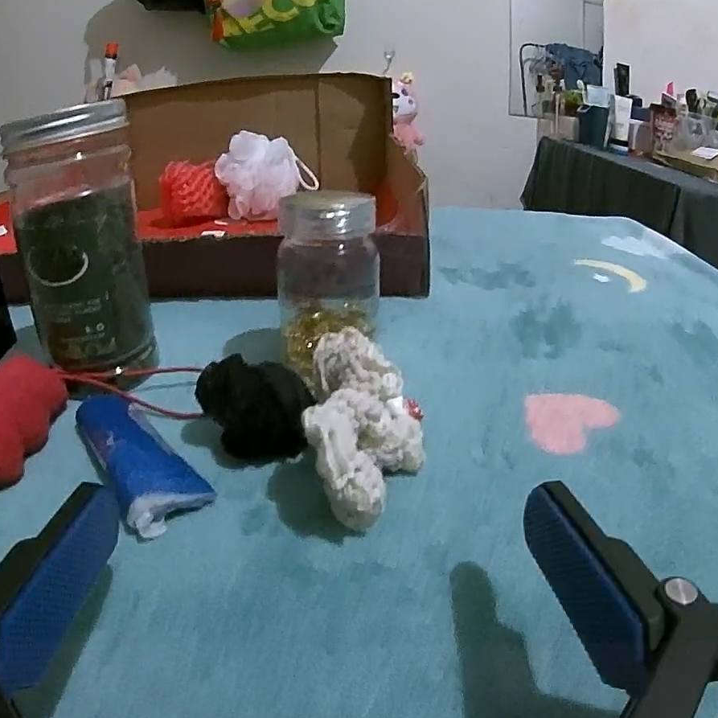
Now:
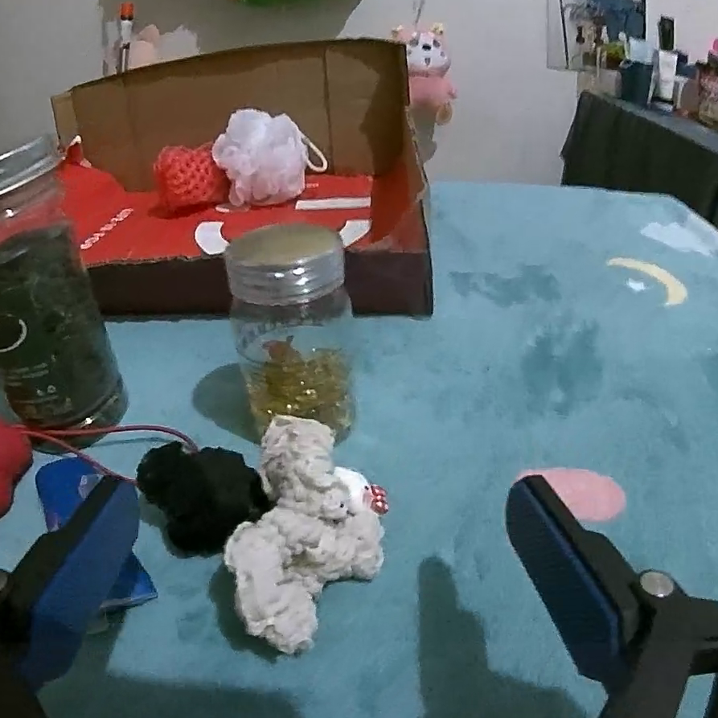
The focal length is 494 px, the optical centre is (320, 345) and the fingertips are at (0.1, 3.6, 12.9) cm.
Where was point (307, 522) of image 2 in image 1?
[370, 398]
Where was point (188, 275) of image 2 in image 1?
[213, 254]
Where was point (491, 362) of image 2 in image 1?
[485, 323]
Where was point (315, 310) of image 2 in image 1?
[349, 251]
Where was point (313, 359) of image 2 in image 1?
[340, 308]
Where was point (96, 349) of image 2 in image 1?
[138, 301]
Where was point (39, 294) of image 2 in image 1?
[104, 232]
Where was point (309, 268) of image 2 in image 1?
[348, 213]
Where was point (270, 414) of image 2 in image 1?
[307, 349]
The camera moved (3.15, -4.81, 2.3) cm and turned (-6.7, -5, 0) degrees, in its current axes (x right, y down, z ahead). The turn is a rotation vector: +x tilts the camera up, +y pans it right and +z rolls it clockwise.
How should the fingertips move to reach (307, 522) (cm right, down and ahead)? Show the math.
In image 1: (370, 398)
Lens distortion: small
Without the rotation = (370, 398) rotated by (6.7, 5, 0) degrees = (414, 340)
Parallax in y = 340 − 522 = -182 px
Pixels from centre = 340 − 345 = -5 px
Depth = (focal length × move down − pixels from centre × move ahead) / parallax = (494 × (-4.81) − (-5) × 2.3) / (-182) = (-2376.14 − (-11.5)) / (-182) = -2364.64 / (-182) = 13.0 cm
Right of the camera ≈ -0.4 cm
Down from the camera ≈ 4.9 cm
From the fingertips = (right, down, depth) − fingertips = (-0.4, 4.9, 13.0) − (0.1, 3.6, 12.9) = (-0.5, 1.3, 0.1) cm
Between the fingers? maybe
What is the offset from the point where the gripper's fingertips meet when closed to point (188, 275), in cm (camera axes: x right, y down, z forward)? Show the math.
In image 1: (213, 254)
Lens distortion: small
Without the rotation = (213, 254) rotated by (6.7, 5, 0) degrees = (255, 195)
Parallax in y = 195 − 275 = -80 px
Pixels from centre = 195 − 345 = -150 px
Depth = (focal length × move down − pixels from centre × move ahead) / parallax = (494 × (-4.81) − (-150) × 2.3) / (-80) = (-2376.14 − (-345)) / (-80) = -2031.14 / (-80) = 25.4 cm
Right of the camera ≈ -7.0 cm
Down from the camera ≈ -3.7 cm
From the fingertips = (right, down, depth) − fingertips = (-7.0, -3.7, 25.4) − (0.1, 3.6, 12.9) = (-7.1, -7.3, 12.5) cm
Between the fingers? no
